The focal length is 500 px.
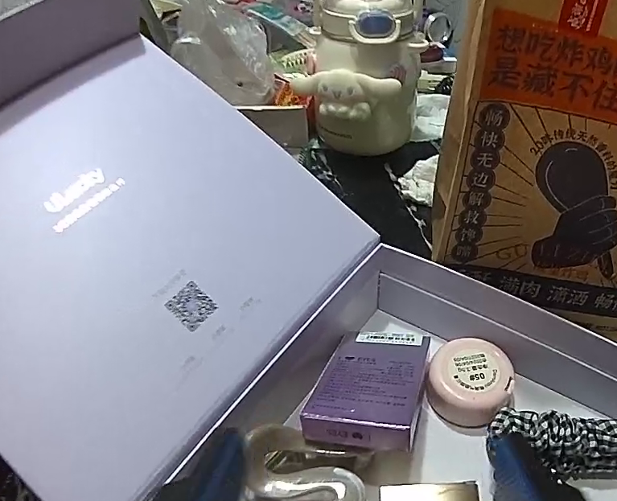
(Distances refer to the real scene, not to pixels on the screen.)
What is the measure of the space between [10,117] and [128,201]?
0.322 feet

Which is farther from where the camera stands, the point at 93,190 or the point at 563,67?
the point at 93,190

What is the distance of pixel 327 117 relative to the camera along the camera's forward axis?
0.42 meters

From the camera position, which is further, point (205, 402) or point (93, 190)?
point (93, 190)

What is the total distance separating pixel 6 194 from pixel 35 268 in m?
0.05

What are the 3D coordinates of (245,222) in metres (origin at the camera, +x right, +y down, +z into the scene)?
(-0.033, -0.015, 0.259)

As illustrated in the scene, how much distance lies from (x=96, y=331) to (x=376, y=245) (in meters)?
0.16

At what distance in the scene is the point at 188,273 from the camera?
0.23 m

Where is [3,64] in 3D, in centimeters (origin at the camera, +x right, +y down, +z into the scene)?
(-17.6, -11.1, 23.1)

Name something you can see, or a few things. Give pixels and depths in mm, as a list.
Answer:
- purple carton (362, 400): 217 mm
- pink round tin (469, 382): 246 mm
- checked scrunchie (575, 437): 202 mm

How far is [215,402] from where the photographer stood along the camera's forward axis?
8.22 inches

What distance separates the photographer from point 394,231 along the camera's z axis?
0.38 m

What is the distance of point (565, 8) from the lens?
17.3 cm

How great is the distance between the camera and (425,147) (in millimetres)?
471

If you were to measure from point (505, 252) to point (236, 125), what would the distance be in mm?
174

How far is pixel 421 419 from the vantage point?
256 millimetres

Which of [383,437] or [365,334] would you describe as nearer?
[383,437]

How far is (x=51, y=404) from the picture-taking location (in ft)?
0.60
